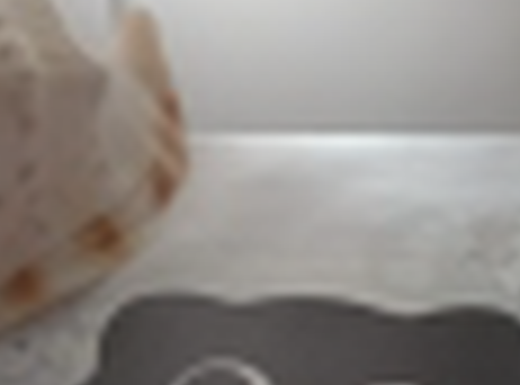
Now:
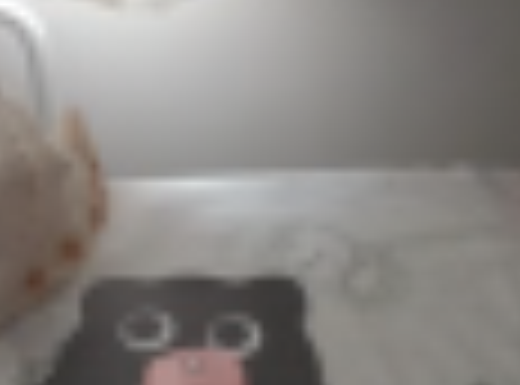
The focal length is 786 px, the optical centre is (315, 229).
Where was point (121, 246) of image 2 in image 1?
[197, 238]
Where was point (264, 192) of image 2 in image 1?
[453, 163]
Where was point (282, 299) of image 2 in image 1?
[493, 357]
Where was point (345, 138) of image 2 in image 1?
out of view
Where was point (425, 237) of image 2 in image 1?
out of view
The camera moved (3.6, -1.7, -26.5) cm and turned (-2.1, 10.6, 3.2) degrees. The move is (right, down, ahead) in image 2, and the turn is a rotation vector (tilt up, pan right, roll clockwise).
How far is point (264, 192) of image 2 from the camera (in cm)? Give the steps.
Same point in image 1: (453, 163)
Lens distortion: small
Corrected for the turn = (453, 163) rotated by (2.1, -10.6, -3.2) degrees = (302, 132)
Shift in y = 132 - 192 = -60 px
Pixels from centre = 132 - 229 = -97 px
Depth = (focal length × move down - pixels from centre × move ahead) / shift = (786 × (-1.7) - (-97) × (-26.5)) / (-60) = (-1336.2 - 2570.5) / (-60) = -3906.7 / (-60) = 65.1 cm
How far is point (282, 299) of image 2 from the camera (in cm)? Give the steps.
Same point in image 1: (493, 357)
Lens distortion: small
Corrected for the turn = (493, 357) rotated by (2.1, -10.6, -3.2) degrees = (350, 319)
Shift in x = 350 - 282 = 68 px
Pixels from centre = 350 - 315 = 35 px
Depth = (focal length × move right - pixels from centre × move ahead) / shift = (786 × 3.6 - 35 × (-26.5)) / 68 = (2829.6 - (-927.5)) / 68 = 3757.1 / 68 = 55.3 cm
